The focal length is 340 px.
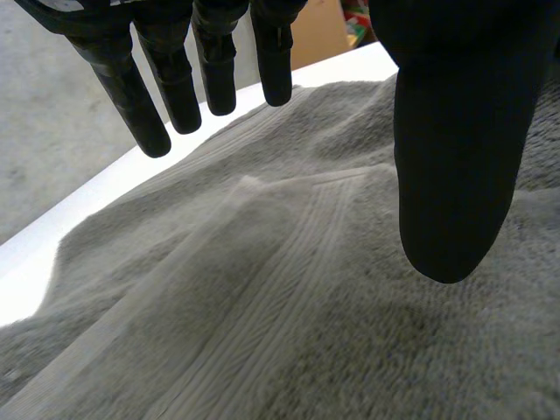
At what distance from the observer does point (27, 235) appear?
504mm

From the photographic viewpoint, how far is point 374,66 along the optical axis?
587 mm

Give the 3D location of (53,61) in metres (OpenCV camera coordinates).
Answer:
(-0.411, -0.274, 0.616)

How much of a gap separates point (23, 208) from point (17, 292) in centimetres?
27.5

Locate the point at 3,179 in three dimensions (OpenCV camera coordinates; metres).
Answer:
(-0.435, -0.052, 0.533)

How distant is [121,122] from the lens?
723mm

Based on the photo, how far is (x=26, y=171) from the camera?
56.2cm

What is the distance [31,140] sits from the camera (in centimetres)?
57.2

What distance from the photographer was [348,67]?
631 millimetres

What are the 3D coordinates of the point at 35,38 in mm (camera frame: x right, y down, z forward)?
(-427, -303, 593)

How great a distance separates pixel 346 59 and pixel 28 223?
0.66 metres

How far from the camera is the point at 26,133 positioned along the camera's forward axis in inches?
22.34

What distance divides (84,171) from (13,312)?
40.0cm

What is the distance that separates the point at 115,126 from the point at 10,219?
27.0cm

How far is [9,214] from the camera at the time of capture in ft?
1.75

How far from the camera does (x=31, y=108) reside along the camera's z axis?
1.890ft

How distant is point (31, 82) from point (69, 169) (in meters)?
0.15
